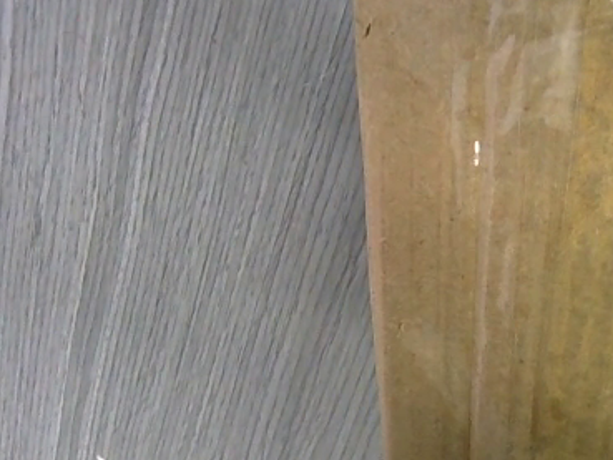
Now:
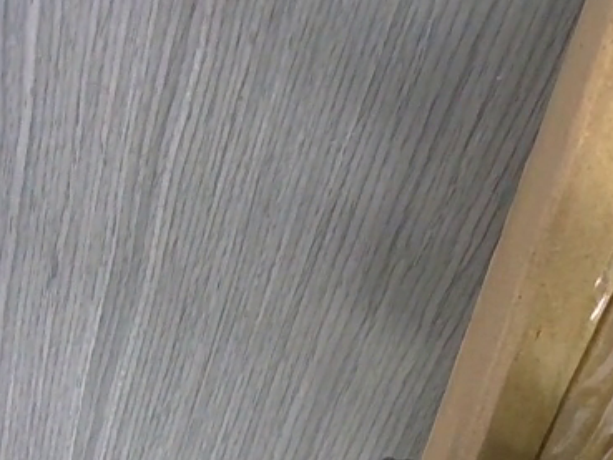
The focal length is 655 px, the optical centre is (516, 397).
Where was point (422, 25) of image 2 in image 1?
out of view
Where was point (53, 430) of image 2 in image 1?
[41, 397]
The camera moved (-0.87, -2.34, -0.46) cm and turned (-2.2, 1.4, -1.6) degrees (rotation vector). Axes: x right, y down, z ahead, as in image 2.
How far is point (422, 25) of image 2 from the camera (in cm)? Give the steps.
Same point in image 1: out of view, so can't triangulate
Depth by eye ≈ 15.5 cm
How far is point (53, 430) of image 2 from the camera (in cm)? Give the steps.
Same point in image 1: (41, 397)
Lens distortion: too large to triangulate
Depth by eye ≈ 20.7 cm
